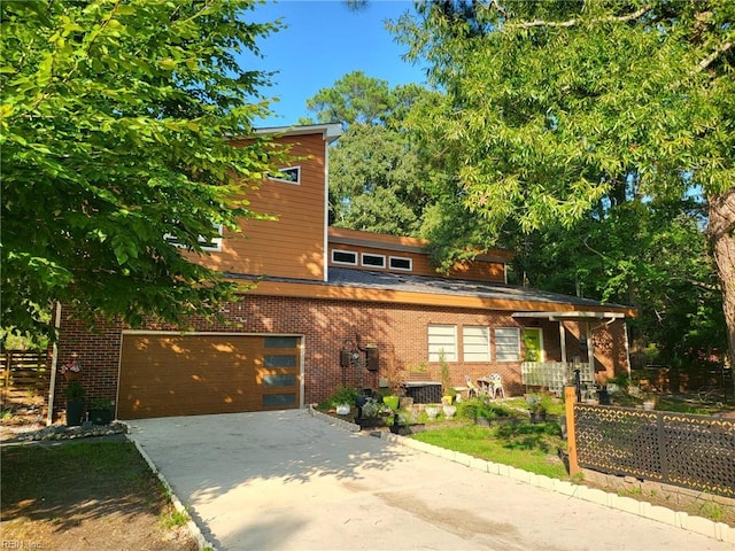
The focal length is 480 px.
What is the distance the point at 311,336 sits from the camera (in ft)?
42.9

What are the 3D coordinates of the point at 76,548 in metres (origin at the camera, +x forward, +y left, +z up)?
(4.19, 2.55, -2.39)

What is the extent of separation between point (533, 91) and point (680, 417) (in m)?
5.89

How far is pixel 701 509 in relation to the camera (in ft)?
16.9

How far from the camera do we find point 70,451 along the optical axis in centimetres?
759

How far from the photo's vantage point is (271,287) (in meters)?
12.5

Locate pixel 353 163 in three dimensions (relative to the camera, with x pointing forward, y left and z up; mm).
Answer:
(33375, 1003, 7824)

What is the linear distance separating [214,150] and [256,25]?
4.41 m

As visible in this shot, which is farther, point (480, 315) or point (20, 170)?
point (480, 315)

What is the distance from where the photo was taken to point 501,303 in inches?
658

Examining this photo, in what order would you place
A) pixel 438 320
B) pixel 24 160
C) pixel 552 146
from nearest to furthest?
pixel 24 160, pixel 552 146, pixel 438 320

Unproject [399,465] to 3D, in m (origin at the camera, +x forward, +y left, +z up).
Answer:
(7.31, -0.48, -2.91)

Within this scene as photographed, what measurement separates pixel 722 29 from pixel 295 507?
1024 centimetres

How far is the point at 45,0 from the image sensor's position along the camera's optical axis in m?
3.28

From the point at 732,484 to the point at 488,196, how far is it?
5859mm

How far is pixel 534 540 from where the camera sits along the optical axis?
451 cm

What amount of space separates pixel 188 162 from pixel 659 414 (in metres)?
6.03

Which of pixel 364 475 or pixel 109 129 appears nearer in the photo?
pixel 109 129

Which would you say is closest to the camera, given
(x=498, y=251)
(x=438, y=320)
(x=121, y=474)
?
(x=121, y=474)

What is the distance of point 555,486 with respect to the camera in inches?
242

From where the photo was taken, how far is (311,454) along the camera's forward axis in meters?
7.99

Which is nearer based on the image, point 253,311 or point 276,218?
point 276,218

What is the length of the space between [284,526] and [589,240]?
21252mm
